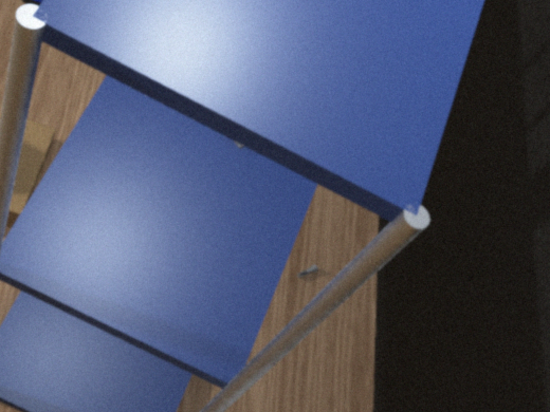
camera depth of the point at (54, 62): 90 centimeters
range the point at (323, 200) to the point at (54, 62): 30 centimeters
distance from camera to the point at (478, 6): 42 centimeters
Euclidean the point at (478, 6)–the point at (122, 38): 17 centimeters
